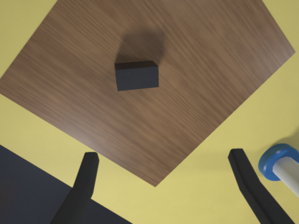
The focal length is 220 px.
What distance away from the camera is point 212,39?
0.348 metres

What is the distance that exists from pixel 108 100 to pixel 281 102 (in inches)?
13.27

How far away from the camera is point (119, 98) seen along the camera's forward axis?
14.15 inches

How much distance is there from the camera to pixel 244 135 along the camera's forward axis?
1.455ft

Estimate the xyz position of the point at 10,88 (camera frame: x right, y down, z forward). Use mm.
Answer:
(-208, -35, 321)

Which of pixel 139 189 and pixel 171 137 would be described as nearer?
pixel 171 137

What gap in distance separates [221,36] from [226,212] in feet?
1.381

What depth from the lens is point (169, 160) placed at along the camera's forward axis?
0.433m

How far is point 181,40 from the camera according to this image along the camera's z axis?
34.0 cm

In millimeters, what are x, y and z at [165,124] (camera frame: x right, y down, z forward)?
(29, 23, 396)

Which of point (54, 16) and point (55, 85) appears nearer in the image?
point (54, 16)

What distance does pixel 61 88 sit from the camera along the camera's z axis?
0.335 meters

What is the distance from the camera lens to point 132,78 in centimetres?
30.5

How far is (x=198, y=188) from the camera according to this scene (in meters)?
0.480

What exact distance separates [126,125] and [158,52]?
13.8 centimetres

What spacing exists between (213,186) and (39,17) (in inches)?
18.13

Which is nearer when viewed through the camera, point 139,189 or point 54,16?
point 54,16
